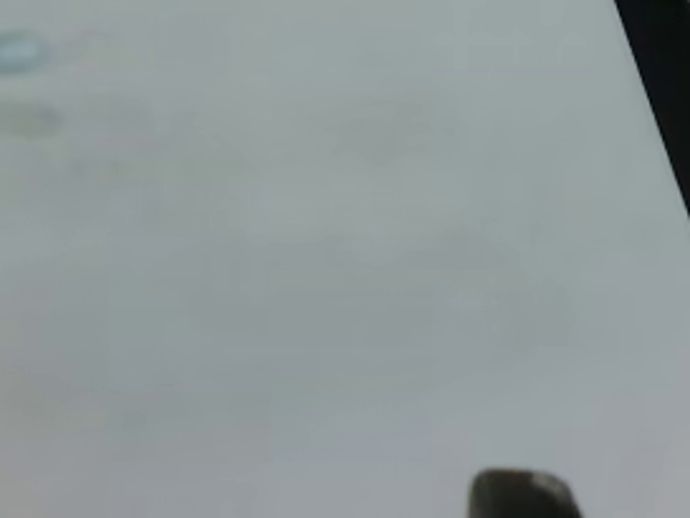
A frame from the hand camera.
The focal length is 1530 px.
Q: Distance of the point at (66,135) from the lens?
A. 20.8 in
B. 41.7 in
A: A
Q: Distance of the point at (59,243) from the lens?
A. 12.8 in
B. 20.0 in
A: B
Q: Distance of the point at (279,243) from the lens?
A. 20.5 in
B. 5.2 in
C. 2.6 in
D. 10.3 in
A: A
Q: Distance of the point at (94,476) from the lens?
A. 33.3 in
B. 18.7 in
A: B
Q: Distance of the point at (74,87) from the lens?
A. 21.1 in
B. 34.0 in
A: A
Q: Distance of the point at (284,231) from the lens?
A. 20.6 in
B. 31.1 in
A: A
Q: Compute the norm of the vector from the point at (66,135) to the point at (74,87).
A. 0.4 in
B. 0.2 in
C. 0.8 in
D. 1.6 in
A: C
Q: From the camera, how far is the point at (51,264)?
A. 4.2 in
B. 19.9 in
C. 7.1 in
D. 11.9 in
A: B
